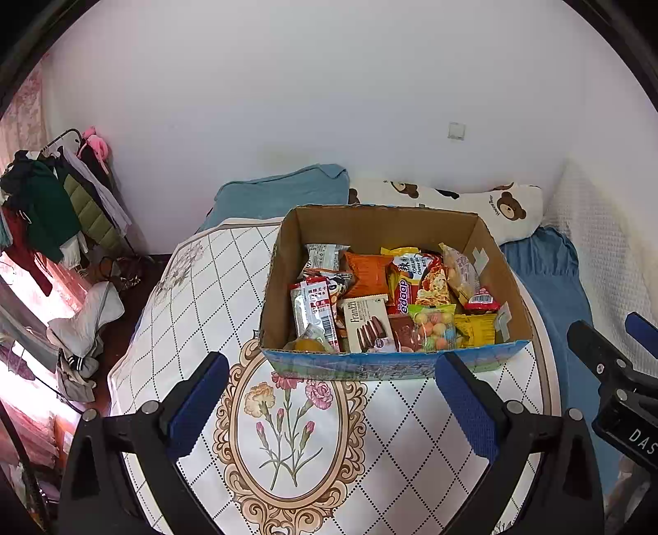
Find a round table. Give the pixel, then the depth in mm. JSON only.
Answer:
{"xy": [198, 288], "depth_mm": 425}

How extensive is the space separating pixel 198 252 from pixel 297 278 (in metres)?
0.27

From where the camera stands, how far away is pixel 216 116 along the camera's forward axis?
94.6 cm

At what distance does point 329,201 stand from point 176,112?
951 millimetres

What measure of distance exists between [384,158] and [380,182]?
0.12m

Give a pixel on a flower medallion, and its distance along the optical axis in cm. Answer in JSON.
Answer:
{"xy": [288, 416], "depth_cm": 29.5}

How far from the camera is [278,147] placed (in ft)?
3.52

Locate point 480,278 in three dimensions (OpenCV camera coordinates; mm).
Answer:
(256, -1, 376)

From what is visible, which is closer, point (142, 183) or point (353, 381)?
point (353, 381)

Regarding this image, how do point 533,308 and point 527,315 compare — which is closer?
point 527,315

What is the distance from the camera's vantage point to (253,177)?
3.957ft

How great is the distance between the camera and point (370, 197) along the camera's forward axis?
1.07m

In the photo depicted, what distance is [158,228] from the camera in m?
1.51

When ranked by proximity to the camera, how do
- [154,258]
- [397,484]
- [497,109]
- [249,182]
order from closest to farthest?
[397,484]
[497,109]
[249,182]
[154,258]

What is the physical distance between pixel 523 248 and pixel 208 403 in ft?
4.11

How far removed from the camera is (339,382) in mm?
323

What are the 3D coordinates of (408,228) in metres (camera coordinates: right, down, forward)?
(0.134, -0.086, 0.413)

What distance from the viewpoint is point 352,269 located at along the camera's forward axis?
1.281 feet

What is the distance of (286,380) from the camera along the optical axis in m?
0.33
